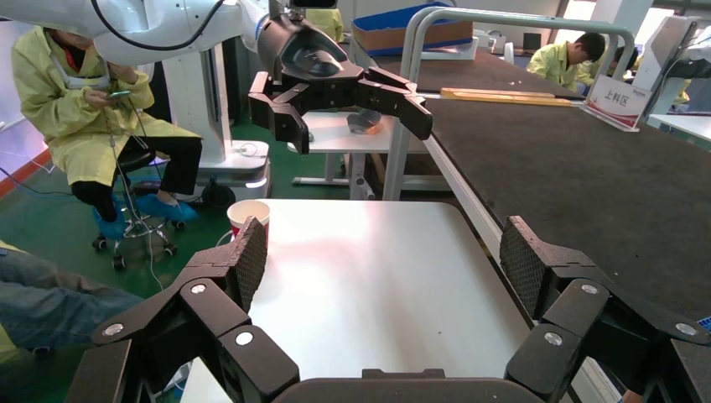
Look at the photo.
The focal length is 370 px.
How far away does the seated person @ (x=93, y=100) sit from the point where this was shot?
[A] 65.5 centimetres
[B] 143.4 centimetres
[B] 143.4 centimetres
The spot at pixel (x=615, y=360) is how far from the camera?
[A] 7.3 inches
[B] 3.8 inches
[B] 3.8 inches
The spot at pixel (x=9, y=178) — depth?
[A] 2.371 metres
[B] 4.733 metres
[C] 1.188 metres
[A] 2.371 metres
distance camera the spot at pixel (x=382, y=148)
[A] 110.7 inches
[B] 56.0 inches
[B] 56.0 inches
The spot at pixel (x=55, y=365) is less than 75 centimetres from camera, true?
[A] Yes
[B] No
[B] No
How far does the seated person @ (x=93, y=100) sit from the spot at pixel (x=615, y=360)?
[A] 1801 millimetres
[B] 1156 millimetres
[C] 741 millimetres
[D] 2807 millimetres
[A] 1801 millimetres
